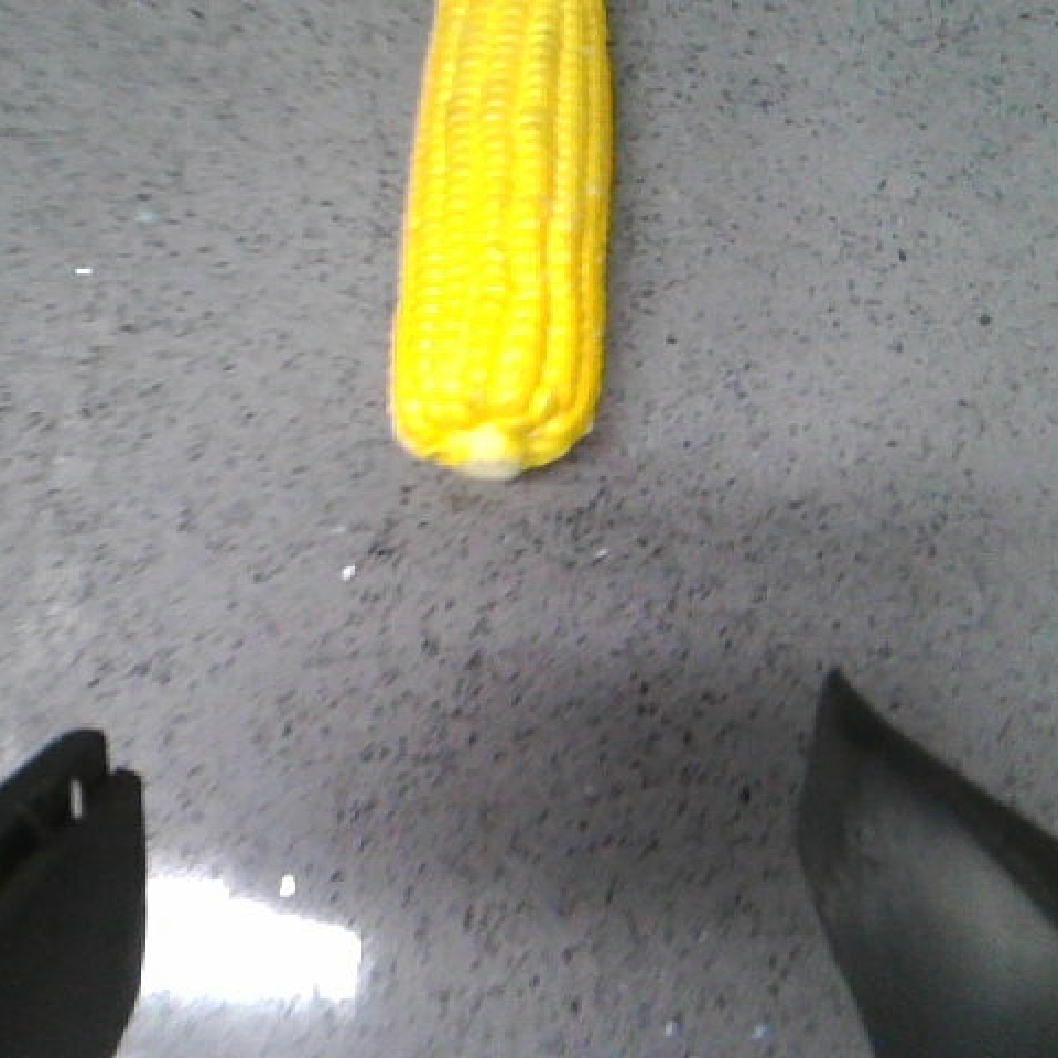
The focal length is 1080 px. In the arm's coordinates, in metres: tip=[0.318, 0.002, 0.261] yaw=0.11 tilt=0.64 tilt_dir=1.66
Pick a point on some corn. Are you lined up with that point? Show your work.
Corn: at (499, 329)
Where the gripper would land if lowered vertically: (460, 811)
Gap right in the picture ≈ 0.010 m
Gap up in the picture ≈ 0.100 m
Picture right, in the arm's axes = (cos(yaw), sin(yaw)) = (cos(0.11), sin(0.11)) = (0.994, 0.110)
Picture up, in the arm's axes = (-sin(yaw), cos(yaw)) = (-0.110, 0.994)
Move = gap right · picture right + gap up · picture up = 0.010 · (0.994, 0.110) + 0.100 · (-0.110, 0.994) = (-0.001, 0.101) m
Goal = tip + move = (0.318, 0.002) + (-0.001, 0.101) = (0.317, 0.103) m
Length of the move = √((-0.001)² + 0.101²) = 0.101 m
Lined up (within 0.02 m)? 0.101 ≥ 0.02, so no
